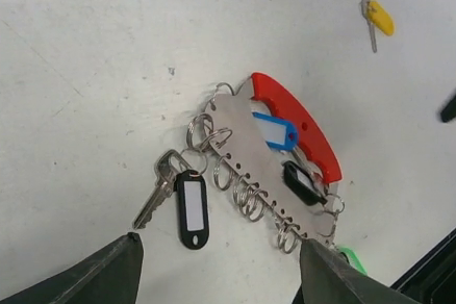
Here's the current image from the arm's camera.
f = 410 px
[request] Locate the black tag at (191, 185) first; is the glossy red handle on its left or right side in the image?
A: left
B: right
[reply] B
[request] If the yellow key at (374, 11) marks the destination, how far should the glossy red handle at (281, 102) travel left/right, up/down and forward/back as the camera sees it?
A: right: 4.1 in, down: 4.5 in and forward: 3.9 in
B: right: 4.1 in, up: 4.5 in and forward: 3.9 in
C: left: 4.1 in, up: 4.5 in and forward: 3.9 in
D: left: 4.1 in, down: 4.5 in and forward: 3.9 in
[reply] B
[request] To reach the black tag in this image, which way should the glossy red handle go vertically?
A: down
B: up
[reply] A
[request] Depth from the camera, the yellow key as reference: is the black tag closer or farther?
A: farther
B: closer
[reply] B
